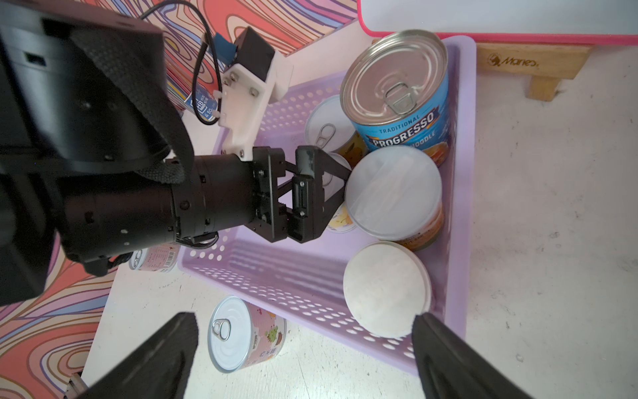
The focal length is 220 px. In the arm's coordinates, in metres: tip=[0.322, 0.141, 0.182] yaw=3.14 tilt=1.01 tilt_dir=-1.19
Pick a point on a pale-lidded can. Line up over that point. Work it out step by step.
Pale-lidded can: pixel (387, 286)
Spot straight below the gripper: (374, 320)
Offset right in the picture ≈ 0.013 m
Offset up in the picture ≈ 0.023 m
Picture right, in the arm's axes = (cos(yaw), sin(yaw)) = (cos(3.14), sin(3.14)) = (-1.000, 0.002)
Picture up, in the arm's axes = (-sin(yaw), cos(yaw)) = (-0.002, -1.000)
Move = offset right × picture right + offset up × picture up = 0.013 × (-1.000, 0.002) + 0.023 × (-0.002, -1.000) = (-0.013, -0.023) m
Target = tip + move = (0.322, 0.141) + (-0.013, -0.023) = (0.309, 0.118) m
Distance to move = √((-0.013)² + (-0.023)²) = 0.026 m
Lined up to begin with (within 0.02 m)? 0.026 ≥ 0.02, so no
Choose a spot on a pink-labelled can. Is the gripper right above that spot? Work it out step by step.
Pink-labelled can: pixel (241, 335)
Spot straight below the gripper: (374, 320)
Offset right in the picture ≈ -0.158 m
Offset up in the picture ≈ -0.018 m
Picture right, in the arm's axes = (cos(yaw), sin(yaw)) = (cos(3.14), sin(3.14)) = (-1.000, 0.002)
Picture up, in the arm's axes = (-sin(yaw), cos(yaw)) = (-0.002, -1.000)
Move = offset right × picture right + offset up × picture up = -0.158 × (-1.000, 0.002) + (-0.018) × (-0.002, -1.000) = (0.158, 0.018) m
Target = tip + move = (0.322, 0.141) + (0.158, 0.018) = (0.480, 0.159) m
Distance to move = √(0.158² + 0.018²) = 0.159 m
Lined up (within 0.02 m)? 0.159 ≥ 0.02, so no
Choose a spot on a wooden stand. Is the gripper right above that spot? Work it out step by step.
Wooden stand: pixel (531, 66)
Spot straight below the gripper: (374, 320)
Offset right in the picture ≈ 0.153 m
Offset up in the picture ≈ 0.184 m
Picture right, in the arm's axes = (cos(yaw), sin(yaw)) = (cos(3.14), sin(3.14)) = (-1.000, 0.002)
Picture up, in the arm's axes = (-sin(yaw), cos(yaw)) = (-0.002, -1.000)
Move = offset right × picture right + offset up × picture up = 0.153 × (-1.000, 0.002) + 0.184 × (-0.002, -1.000) = (-0.153, -0.184) m
Target = tip + move = (0.322, 0.141) + (-0.153, -0.184) = (0.169, -0.043) m
Distance to move = √((-0.153)² + (-0.184)²) = 0.239 m
Lined up (within 0.02 m)? 0.239 ≥ 0.02, so no
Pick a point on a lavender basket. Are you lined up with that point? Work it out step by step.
Lavender basket: pixel (275, 276)
Spot straight below the gripper: (374, 320)
Offset right in the picture ≈ -0.161 m
Offset up in the picture ≈ 0.049 m
Picture right, in the arm's axes = (cos(yaw), sin(yaw)) = (cos(3.14), sin(3.14)) = (-1.000, 0.002)
Picture up, in the arm's axes = (-sin(yaw), cos(yaw)) = (-0.002, -1.000)
Move = offset right × picture right + offset up × picture up = -0.161 × (-1.000, 0.002) + 0.049 × (-0.002, -1.000) = (0.161, -0.049) m
Target = tip + move = (0.322, 0.141) + (0.161, -0.049) = (0.483, 0.092) m
Distance to move = √(0.161² + (-0.049)²) = 0.168 m
Lined up (within 0.02 m)? 0.168 ≥ 0.02, so no
